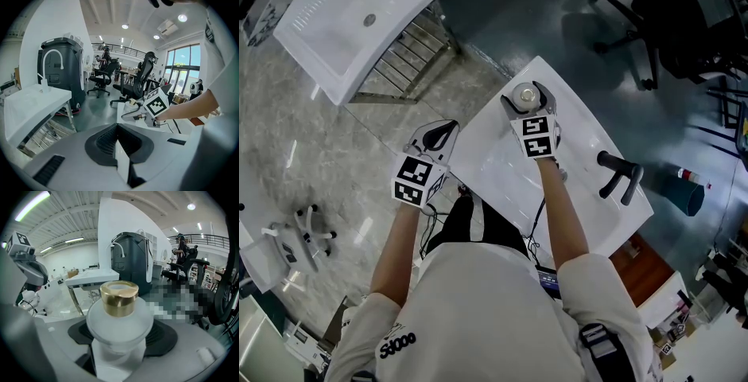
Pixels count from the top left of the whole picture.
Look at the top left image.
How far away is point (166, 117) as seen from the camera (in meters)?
0.18

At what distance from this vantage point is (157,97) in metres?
0.15

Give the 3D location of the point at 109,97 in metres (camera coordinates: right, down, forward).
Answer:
(-0.231, 0.049, 1.547)

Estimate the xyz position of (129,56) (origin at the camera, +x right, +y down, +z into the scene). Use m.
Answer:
(1.082, -3.685, 4.640)

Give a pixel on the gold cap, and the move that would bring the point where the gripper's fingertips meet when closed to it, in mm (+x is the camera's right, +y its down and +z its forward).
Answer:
[133,102], offset (58, -26, 135)

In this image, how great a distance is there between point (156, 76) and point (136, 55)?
287.1 centimetres

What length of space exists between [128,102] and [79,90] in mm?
932

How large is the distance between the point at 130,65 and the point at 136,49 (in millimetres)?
1589

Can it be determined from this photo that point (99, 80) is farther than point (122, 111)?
Yes

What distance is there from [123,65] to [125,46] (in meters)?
1.99

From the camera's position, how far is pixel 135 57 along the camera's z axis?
4.67 m

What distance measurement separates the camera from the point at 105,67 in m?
1.60

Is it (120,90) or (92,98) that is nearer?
(120,90)

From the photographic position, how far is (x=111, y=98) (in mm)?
1532

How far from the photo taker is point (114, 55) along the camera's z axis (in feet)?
15.01

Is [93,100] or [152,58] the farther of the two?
[93,100]

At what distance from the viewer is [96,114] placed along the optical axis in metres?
0.88

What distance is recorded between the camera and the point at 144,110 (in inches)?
7.74
